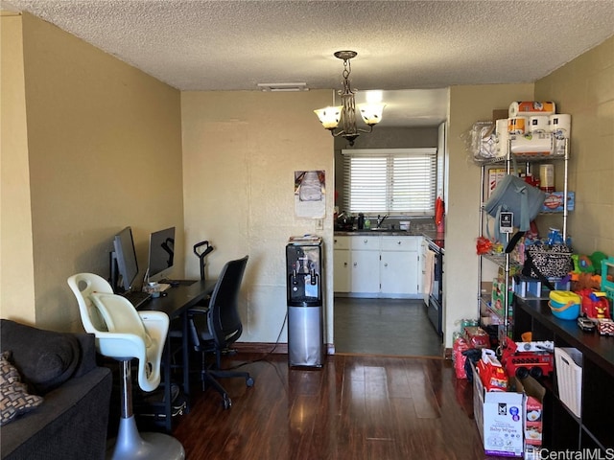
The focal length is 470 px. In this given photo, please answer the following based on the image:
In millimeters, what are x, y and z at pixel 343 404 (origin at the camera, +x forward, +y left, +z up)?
(3176, -249, -1182)

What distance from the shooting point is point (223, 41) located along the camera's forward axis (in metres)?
2.71

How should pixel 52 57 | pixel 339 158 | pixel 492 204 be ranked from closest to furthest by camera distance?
pixel 52 57, pixel 492 204, pixel 339 158

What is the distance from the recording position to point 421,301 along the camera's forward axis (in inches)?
241

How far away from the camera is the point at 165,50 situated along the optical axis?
9.45ft

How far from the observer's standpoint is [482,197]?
3891mm

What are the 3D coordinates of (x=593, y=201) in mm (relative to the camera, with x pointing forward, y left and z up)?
(2828, -1722, 170)

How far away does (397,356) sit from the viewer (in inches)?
161

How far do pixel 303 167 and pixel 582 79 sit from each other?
2.13 meters

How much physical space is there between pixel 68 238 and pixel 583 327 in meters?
2.66

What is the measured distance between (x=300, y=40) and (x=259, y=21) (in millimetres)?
367

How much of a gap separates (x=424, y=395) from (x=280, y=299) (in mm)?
1496

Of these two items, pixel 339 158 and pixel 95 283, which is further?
pixel 339 158

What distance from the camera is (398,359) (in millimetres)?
4016

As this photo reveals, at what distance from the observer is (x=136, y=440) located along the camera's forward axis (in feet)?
8.10

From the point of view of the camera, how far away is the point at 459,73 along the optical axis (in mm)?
3451

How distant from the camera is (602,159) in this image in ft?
8.97

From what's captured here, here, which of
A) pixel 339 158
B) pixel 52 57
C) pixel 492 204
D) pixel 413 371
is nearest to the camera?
pixel 52 57

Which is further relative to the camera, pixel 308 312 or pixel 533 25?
pixel 308 312

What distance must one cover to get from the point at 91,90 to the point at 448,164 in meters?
2.72

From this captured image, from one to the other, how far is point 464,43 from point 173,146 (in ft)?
7.96

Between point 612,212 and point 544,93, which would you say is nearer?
point 612,212

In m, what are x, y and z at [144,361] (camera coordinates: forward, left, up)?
(2.32, 0.80, -0.65)
